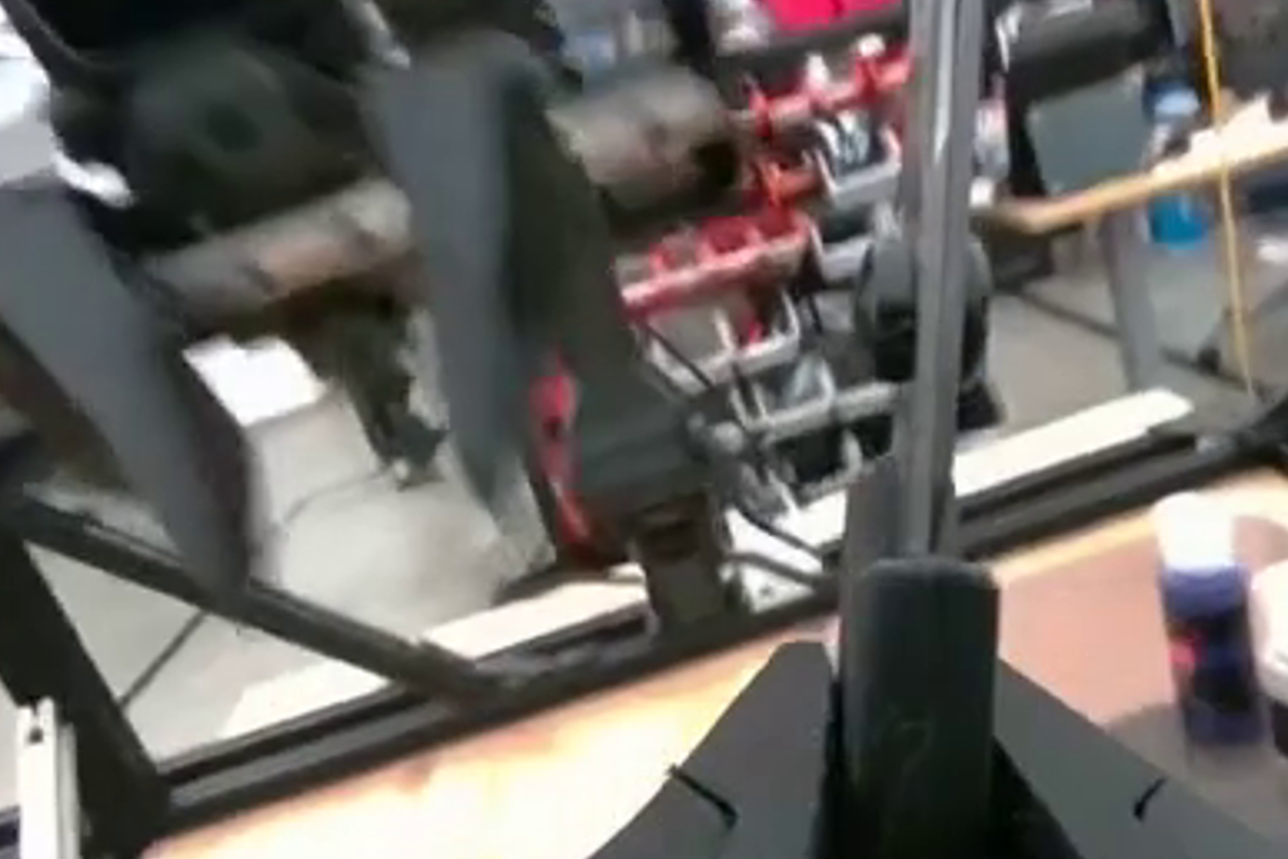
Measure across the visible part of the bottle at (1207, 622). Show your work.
True size ≈ 10.9 cm
Edges: (1193, 493), (1222, 748)
Size in pixels = √((1222 - 1193)² + (748 - 493)²) = 257 px
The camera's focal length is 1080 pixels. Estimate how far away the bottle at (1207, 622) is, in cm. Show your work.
Distance from the camera = focal length · true size / size in pixels = 1080 · 10.9 / 257 = 45.8 cm
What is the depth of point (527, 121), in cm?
18.7
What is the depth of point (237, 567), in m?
0.16
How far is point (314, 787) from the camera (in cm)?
64.4
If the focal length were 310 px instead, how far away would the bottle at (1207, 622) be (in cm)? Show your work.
Distance from the camera = focal length · true size / size in pixels = 310 · 10.9 / 257 = 13.1 cm
